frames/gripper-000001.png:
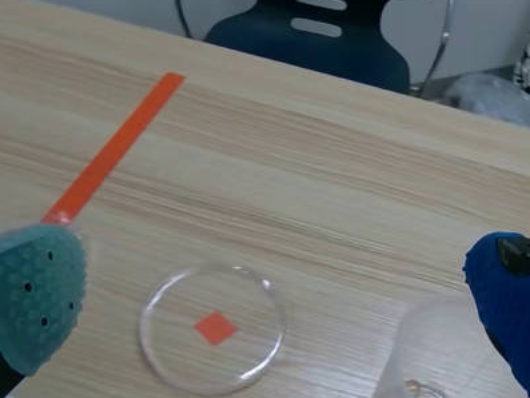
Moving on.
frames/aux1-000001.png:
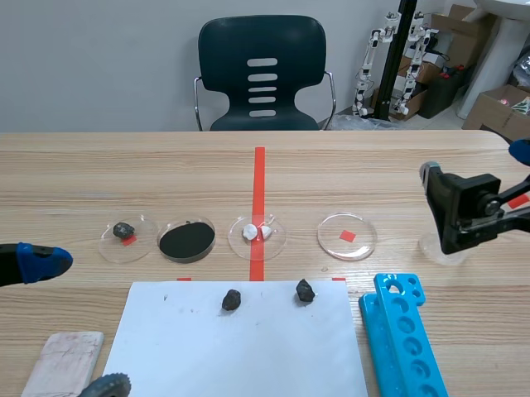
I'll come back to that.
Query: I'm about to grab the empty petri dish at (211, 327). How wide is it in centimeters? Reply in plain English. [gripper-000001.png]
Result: The span of the empty petri dish at (211, 327) from edge to edge is 9.2cm.
